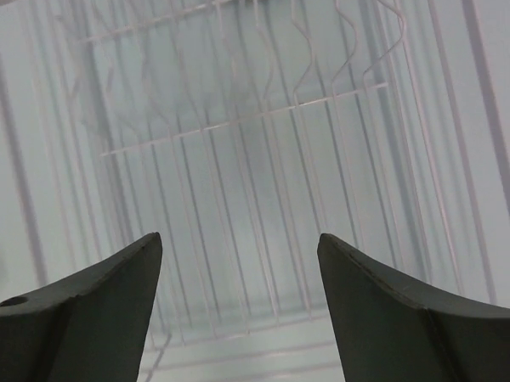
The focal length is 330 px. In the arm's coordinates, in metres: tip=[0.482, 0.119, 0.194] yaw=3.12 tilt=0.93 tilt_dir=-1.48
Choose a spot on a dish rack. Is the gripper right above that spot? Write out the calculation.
Dish rack: at (242, 128)
Where the gripper would land: (268, 227)
Offset right in the image: about -0.022 m
Offset up in the image: about 0.093 m
Image right, in the arm's axes = (cos(yaw), sin(yaw)) = (cos(3.12), sin(3.12)) = (-1.000, 0.022)
Image up, in the arm's axes = (-sin(yaw), cos(yaw)) = (-0.022, -1.000)
Move = offset right * image right + offset up * image up = -0.022 * (-1.000, 0.022) + 0.093 * (-0.022, -1.000) = (0.020, -0.093) m
New position = tip + move = (0.482, 0.119) + (0.020, -0.093) = (0.502, 0.026) m
Distance to move = sqrt(0.020^2 + (-0.093)^2) = 0.095 m
Lined up (within 0.02 m)? 0.095 >= 0.02, so no
